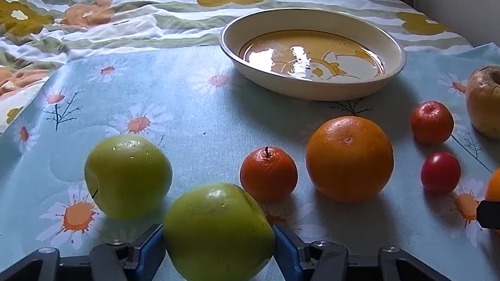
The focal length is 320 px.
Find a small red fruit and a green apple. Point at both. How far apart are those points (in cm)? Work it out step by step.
Small red fruit: pixel (440, 171), depth ~ 18.3 cm
Green apple: pixel (218, 237), depth ~ 12.8 cm
Offset in the image plane ~ 15.7 cm
Depth offset = 18.3 - 12.8 = 5.5 cm
Distance = sqrt(offset in the image plane**2 + depth offset**2) = sqrt(15.7**2 + 5.5**2) = 16.6 cm
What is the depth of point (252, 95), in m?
0.298
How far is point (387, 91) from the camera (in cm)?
29.1
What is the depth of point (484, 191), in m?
0.189
